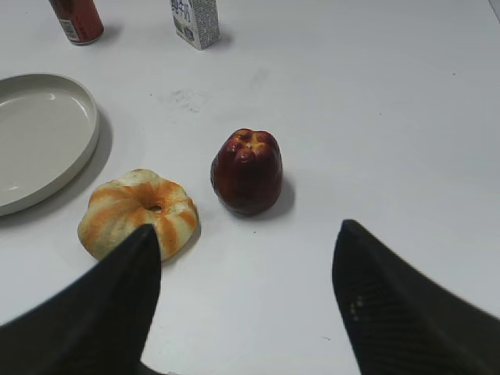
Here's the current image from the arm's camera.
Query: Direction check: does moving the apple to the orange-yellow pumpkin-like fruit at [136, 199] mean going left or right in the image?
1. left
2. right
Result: 1
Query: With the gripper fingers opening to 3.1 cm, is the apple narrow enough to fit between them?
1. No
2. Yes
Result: 1
